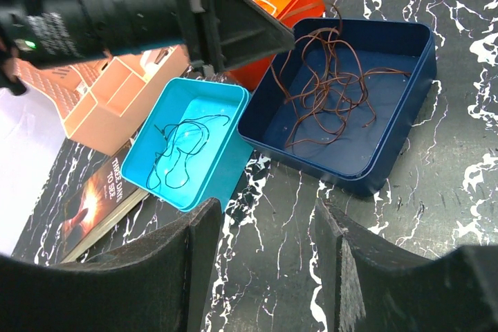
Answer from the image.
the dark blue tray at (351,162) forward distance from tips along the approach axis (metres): 0.147
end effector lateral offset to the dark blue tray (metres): 0.091 to the right
